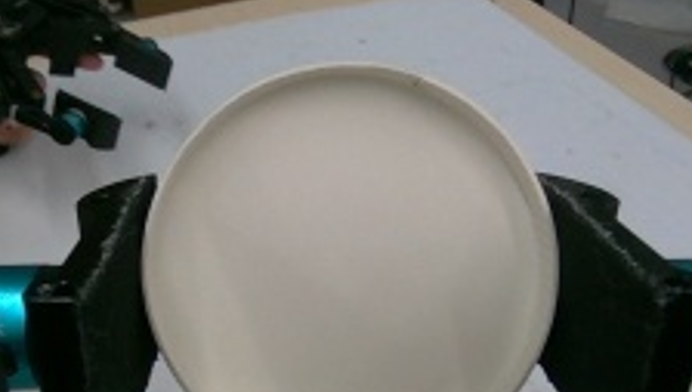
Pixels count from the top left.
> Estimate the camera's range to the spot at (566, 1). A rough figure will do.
about 227 centimeters
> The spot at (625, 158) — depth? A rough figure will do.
about 50 centimeters
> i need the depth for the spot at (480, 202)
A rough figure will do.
about 10 centimeters
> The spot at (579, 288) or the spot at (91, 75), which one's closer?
the spot at (579, 288)
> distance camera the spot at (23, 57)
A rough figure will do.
about 39 centimeters
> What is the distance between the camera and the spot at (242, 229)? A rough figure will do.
about 9 centimeters
